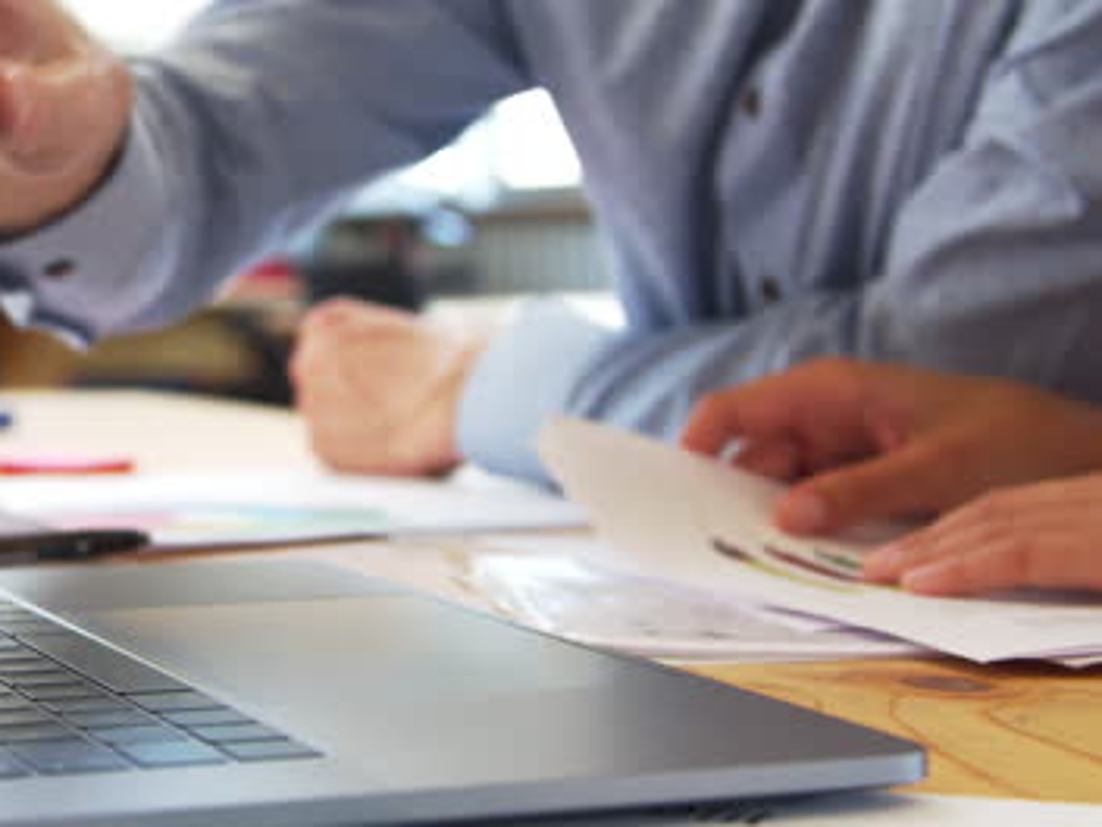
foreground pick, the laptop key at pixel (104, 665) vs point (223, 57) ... the laptop key at pixel (104, 665)
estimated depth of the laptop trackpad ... 76.0 cm
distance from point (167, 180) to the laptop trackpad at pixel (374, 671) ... 51.9 cm
